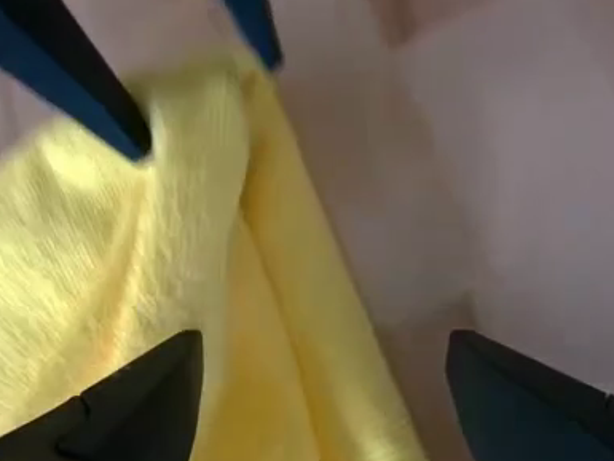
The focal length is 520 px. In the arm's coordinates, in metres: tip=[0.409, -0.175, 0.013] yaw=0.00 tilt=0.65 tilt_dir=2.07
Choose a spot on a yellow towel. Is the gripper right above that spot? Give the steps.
Yellow towel: pixel (94, 254)
Going straight down, the gripper lands at: (353, 358)
Error right in the image ≈ -0.077 m
Error up in the image ≈ 0.031 m
Image right, in the arm's axes = (cos(yaw), sin(yaw)) = (cos(0.00), sin(0.00)) = (1.000, 0.000)
Image up, in the arm's axes = (-sin(yaw), cos(yaw)) = (0.000, 1.000)
Move = error right · image right + error up · image up = -0.077 · (1.000, 0.000) + 0.031 · (0.000, 1.000) = (-0.077, 0.031) m
New position = tip + move = (0.409, -0.175) + (-0.077, 0.031) = (0.332, -0.144) m
Length of the move = √((-0.077)² + 0.031²) = 0.083 m
Lined up (within 0.02 m)? 0.083 ≥ 0.02, so no
